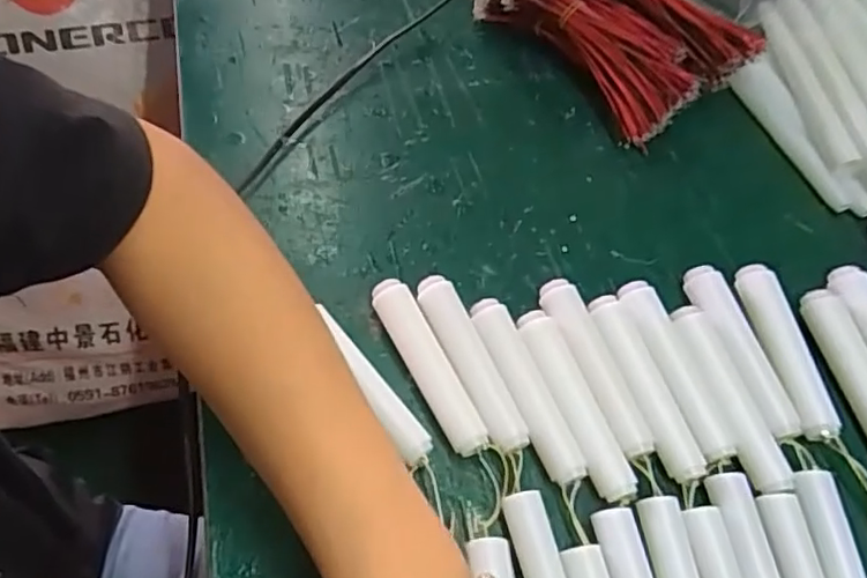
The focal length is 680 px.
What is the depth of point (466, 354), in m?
0.319
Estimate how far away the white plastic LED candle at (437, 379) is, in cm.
32.5
